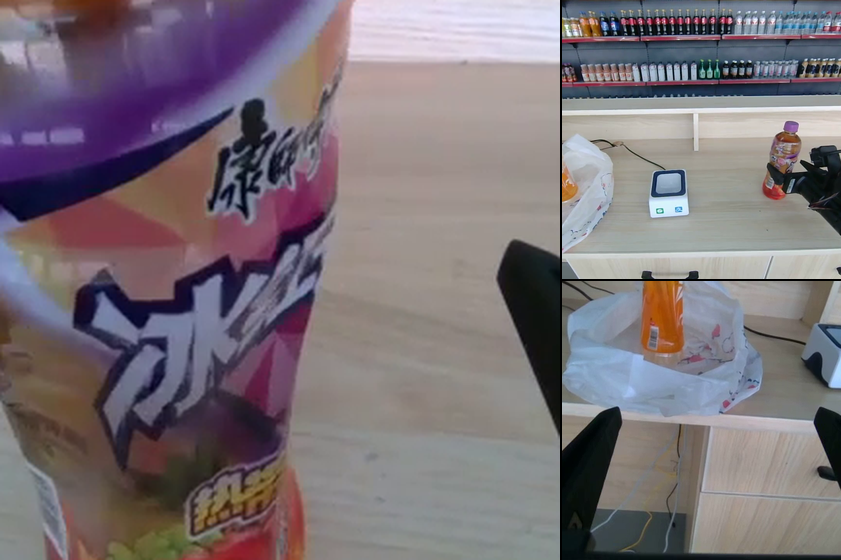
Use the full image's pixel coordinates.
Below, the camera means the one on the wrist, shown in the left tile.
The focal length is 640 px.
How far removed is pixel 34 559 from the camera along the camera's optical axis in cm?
17.1

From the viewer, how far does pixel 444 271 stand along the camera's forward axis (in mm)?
270

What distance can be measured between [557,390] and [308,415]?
0.385 feet

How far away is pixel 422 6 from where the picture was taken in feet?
1.275

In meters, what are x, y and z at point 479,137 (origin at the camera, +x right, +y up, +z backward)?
(0.104, 0.076, -0.351)

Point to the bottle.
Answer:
(137, 290)

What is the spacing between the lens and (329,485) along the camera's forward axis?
0.634ft

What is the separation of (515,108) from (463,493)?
9.97 inches

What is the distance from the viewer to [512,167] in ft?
1.079

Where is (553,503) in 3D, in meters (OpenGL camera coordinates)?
(0.079, -0.065, -0.192)

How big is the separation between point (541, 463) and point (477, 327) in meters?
0.058

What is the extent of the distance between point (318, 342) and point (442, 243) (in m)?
0.082

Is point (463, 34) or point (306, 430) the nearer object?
point (306, 430)

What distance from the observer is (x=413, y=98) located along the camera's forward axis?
0.384 m

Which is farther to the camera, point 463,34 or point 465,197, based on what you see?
point 463,34

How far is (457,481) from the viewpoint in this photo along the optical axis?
0.196 m

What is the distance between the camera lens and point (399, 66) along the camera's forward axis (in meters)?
0.417

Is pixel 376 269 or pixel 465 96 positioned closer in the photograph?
pixel 376 269
